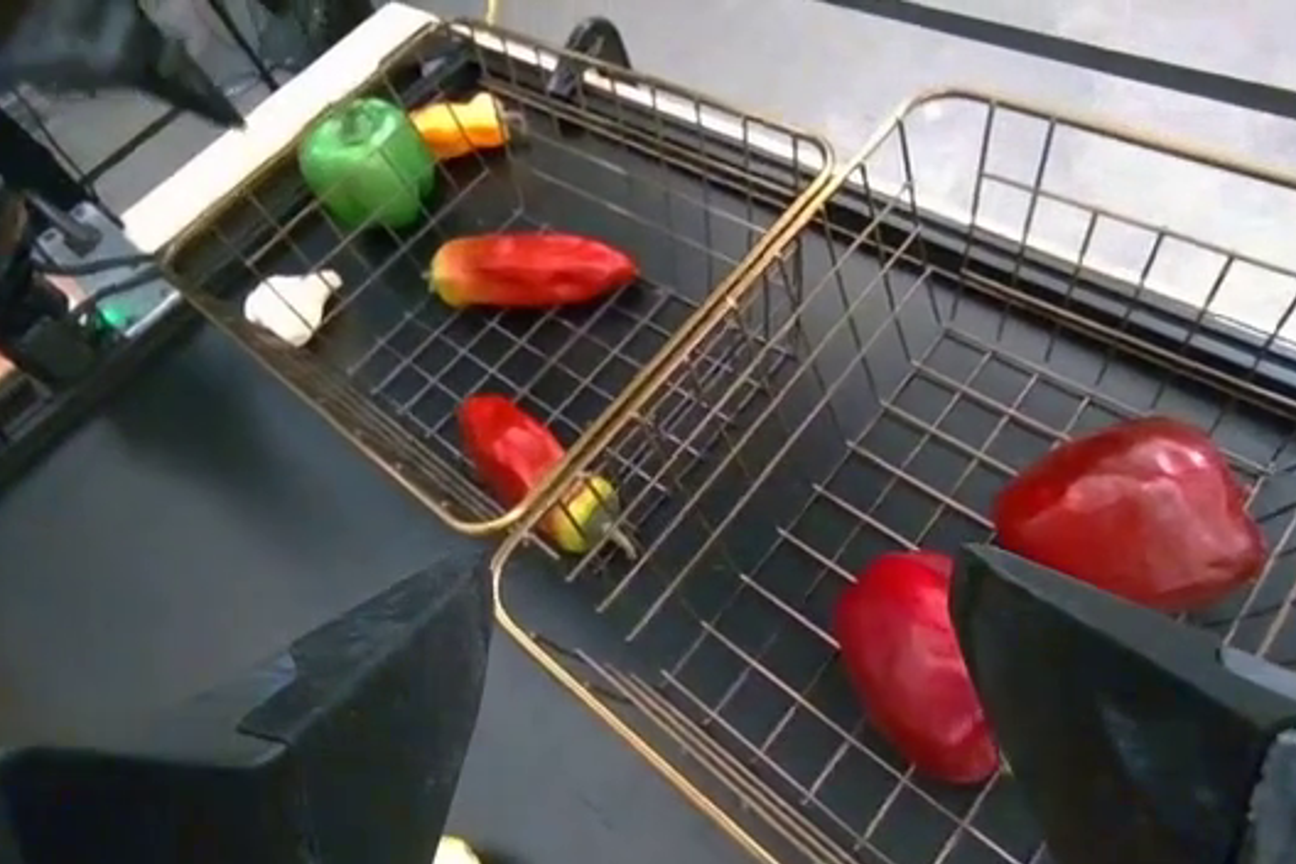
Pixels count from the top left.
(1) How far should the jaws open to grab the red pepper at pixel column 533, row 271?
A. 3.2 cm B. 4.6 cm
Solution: B.
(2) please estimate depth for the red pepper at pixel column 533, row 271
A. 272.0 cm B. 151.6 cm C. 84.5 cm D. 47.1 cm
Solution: D.
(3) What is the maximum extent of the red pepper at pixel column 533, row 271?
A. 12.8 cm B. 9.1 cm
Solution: A.
